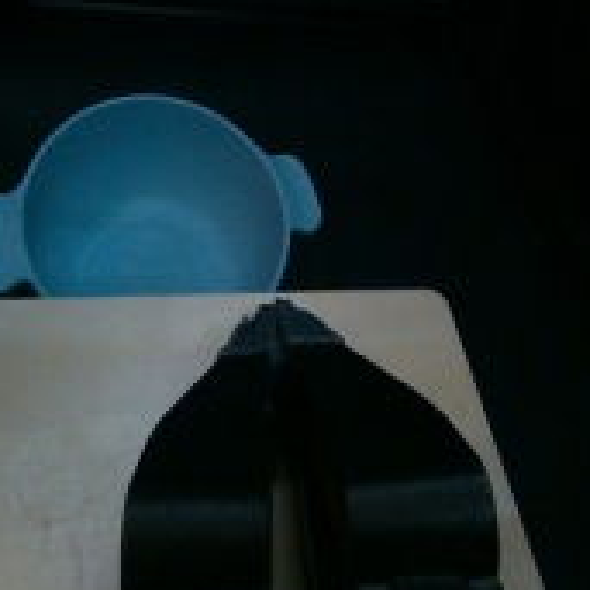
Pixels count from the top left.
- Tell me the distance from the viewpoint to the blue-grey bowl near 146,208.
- 0.271 m.
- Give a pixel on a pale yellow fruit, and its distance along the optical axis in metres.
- Pale yellow fruit not found.
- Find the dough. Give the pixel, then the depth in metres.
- Not in frame.
